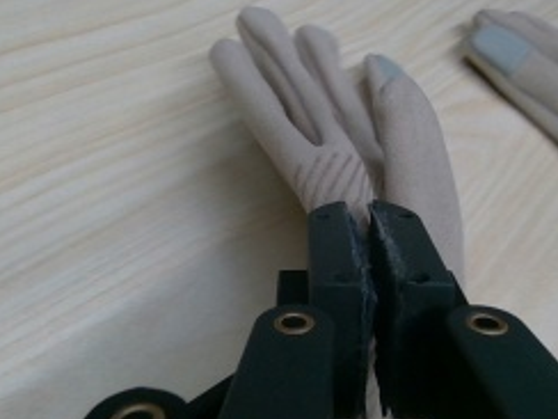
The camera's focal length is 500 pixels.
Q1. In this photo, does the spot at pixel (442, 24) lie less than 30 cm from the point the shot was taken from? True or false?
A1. True.

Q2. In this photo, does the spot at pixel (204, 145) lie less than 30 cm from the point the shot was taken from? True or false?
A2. True.

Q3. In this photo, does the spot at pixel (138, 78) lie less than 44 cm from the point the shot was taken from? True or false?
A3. True.

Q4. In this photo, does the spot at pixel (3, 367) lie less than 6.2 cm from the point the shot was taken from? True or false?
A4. False.

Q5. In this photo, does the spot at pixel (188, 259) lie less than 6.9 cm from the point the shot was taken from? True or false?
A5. False.

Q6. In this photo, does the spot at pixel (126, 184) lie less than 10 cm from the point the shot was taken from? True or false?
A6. False.

